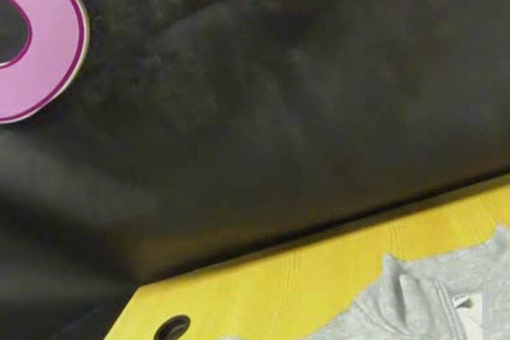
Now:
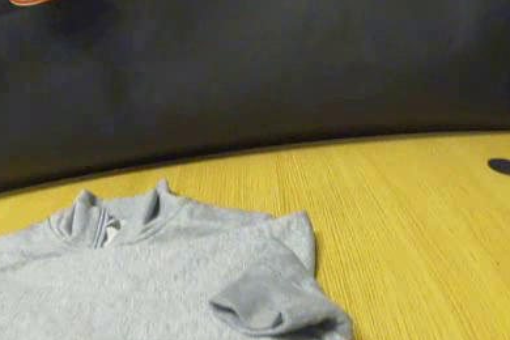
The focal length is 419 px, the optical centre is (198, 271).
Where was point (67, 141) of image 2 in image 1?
[332, 182]
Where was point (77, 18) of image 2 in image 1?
[304, 10]
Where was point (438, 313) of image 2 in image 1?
out of view
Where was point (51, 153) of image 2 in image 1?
[311, 201]
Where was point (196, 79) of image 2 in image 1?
[484, 79]
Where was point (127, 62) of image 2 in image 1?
[394, 63]
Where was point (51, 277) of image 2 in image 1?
out of view
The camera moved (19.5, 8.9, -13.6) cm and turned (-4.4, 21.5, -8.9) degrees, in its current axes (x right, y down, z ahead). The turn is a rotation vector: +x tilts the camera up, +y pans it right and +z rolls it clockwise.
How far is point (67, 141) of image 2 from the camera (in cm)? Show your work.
Same point in image 1: (332, 182)
Lens distortion: too large to triangulate
Depth: about 58.7 cm
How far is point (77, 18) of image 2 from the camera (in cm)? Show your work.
Same point in image 1: (304, 10)
Lens distortion: too large to triangulate
Depth: about 46.6 cm
